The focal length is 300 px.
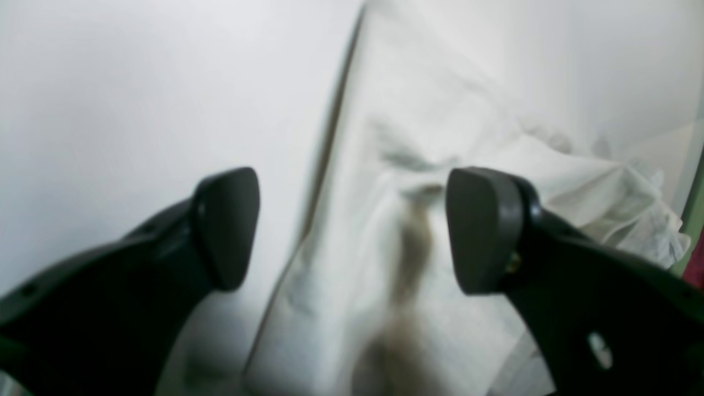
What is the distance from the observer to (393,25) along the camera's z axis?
131 millimetres

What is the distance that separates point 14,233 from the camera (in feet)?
0.287

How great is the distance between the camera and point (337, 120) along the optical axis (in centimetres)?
13.0

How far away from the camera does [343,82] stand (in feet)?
0.417
